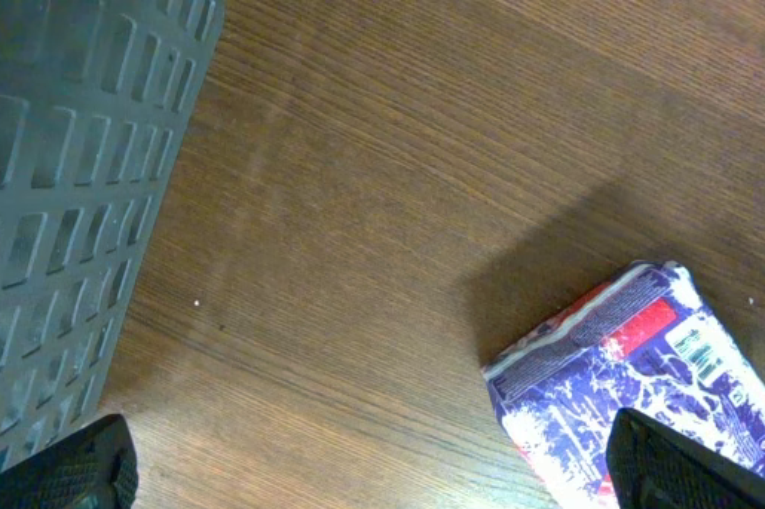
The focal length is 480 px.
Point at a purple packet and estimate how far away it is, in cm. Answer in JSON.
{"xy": [646, 386], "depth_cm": 24.4}
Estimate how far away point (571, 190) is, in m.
0.29
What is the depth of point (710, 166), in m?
0.28
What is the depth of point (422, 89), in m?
0.28
